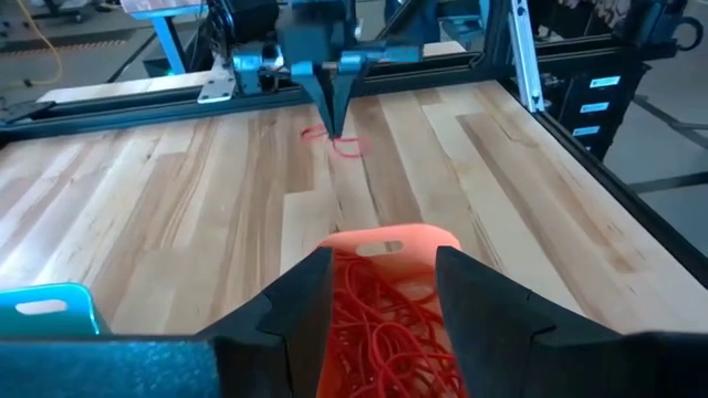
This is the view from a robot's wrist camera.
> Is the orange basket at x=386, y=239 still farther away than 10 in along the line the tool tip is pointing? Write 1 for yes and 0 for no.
0
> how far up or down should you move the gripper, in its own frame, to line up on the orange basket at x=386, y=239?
2.1 in down
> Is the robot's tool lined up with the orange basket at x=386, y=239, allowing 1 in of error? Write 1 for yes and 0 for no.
0
